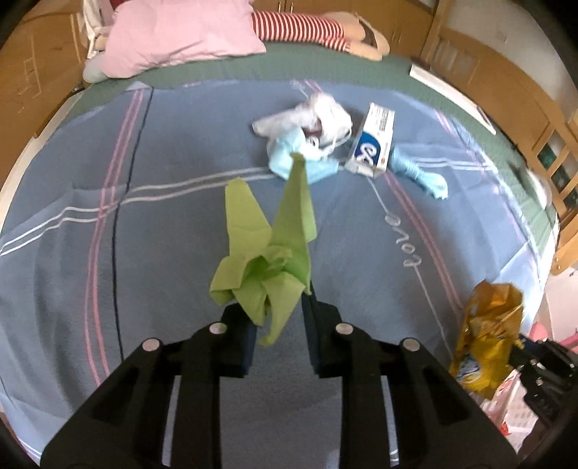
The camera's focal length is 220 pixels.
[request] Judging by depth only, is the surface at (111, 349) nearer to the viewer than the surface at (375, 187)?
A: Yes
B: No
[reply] A
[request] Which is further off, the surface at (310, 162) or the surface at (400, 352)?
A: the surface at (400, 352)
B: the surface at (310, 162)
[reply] B
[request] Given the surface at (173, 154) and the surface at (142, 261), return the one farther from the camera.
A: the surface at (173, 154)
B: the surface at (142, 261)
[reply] A
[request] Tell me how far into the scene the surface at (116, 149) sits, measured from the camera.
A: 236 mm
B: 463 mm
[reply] A
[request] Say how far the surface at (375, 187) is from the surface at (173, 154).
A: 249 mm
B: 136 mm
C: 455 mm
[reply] A
